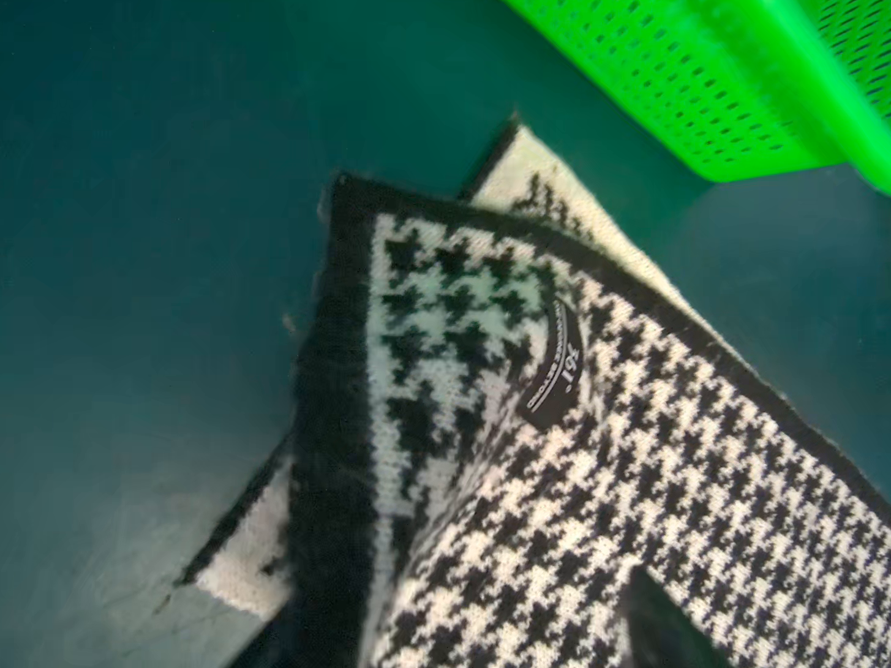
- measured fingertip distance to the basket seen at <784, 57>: 16.5cm.
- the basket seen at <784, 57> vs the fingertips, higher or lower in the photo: Higher.
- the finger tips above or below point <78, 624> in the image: Above.
